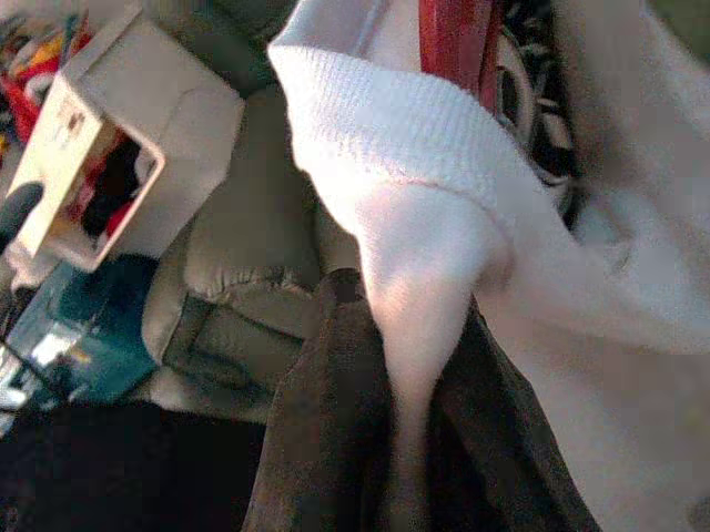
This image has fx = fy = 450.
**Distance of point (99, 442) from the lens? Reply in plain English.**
That's 12.7 in.

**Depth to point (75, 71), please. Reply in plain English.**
Close to 25.5 in.

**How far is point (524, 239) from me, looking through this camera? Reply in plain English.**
It's roughly 2.8 in from the lens.

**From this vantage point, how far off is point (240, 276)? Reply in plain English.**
25.5 in or so.

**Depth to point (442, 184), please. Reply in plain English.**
It's roughly 2.4 in from the lens.

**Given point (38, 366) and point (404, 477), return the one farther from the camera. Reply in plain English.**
Point (38, 366) lies farther out.

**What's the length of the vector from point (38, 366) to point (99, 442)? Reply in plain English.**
Best guess: 26.3 in.

